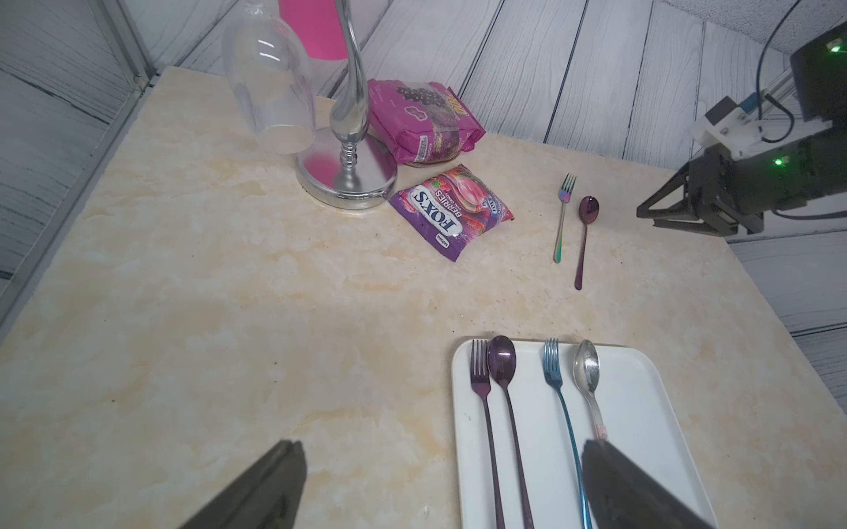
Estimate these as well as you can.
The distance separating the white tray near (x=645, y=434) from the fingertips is forty centimetres.
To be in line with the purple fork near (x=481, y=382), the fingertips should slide six centimetres right.
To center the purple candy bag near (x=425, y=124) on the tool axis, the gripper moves one centimetre left and eight centimetres up.
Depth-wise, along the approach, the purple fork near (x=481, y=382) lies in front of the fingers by eighteen centimetres.
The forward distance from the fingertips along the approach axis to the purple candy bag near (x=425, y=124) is forty-one centimetres.
